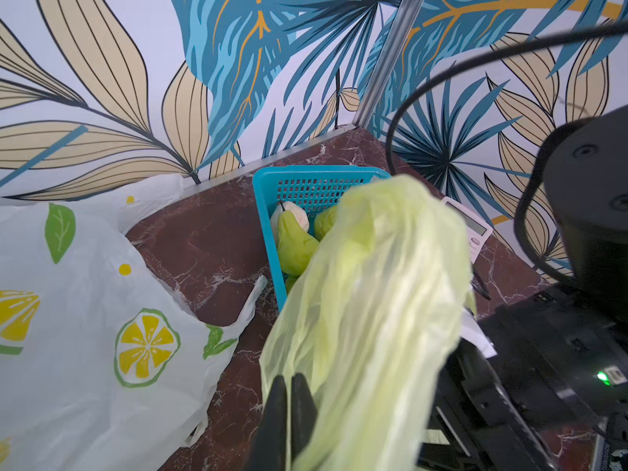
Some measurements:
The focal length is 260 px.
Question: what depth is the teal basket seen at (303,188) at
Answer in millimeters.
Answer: 471 millimetres

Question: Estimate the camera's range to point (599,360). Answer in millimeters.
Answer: 136 millimetres

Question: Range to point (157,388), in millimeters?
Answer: 220 millimetres

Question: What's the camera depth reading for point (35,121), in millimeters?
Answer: 276 millimetres

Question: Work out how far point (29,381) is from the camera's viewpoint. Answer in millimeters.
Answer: 198 millimetres

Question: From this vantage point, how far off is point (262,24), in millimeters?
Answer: 415 millimetres

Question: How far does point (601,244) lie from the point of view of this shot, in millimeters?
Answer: 106 millimetres

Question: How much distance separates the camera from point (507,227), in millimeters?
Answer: 696 millimetres

